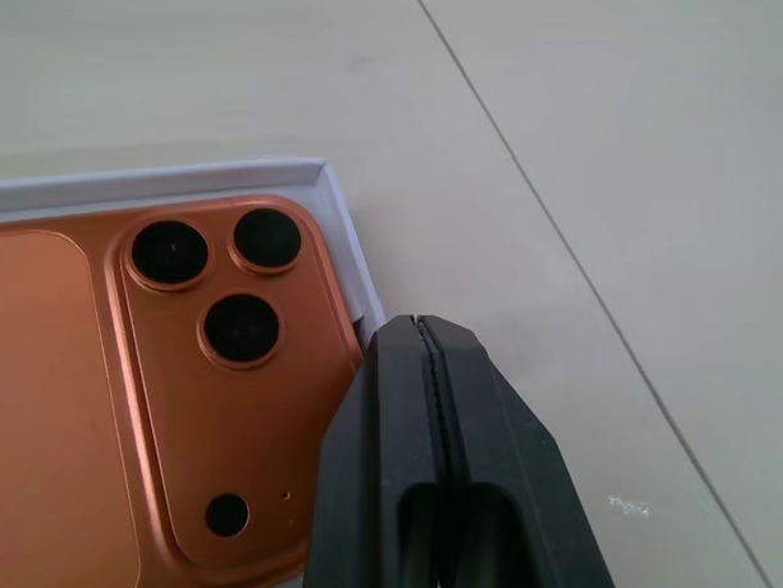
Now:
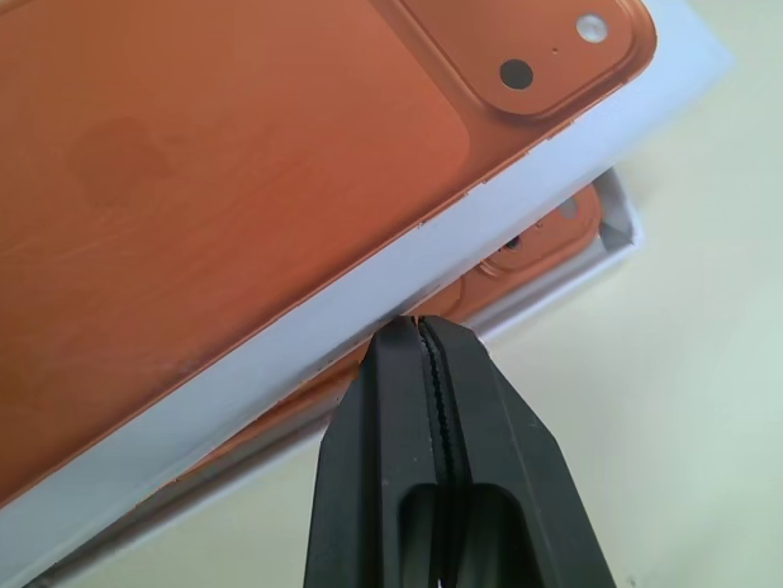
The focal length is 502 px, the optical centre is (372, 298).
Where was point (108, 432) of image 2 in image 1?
out of view
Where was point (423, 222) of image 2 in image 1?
out of view
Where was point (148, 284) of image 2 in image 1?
out of view
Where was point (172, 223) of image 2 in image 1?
out of view
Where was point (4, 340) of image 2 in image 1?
out of view
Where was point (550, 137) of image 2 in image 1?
out of view
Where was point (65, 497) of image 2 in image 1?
out of view
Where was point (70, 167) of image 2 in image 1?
out of view
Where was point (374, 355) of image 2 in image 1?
on the gripper
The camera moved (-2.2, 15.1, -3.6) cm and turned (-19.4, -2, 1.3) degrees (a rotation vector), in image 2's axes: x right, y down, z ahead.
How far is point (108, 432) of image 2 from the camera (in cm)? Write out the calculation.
In image 1: out of view, so can't triangulate
Depth by eye ≈ 8.7 cm
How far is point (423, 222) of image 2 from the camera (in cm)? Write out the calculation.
In image 1: out of view, so can't triangulate
Depth by eye ≈ 9.4 cm
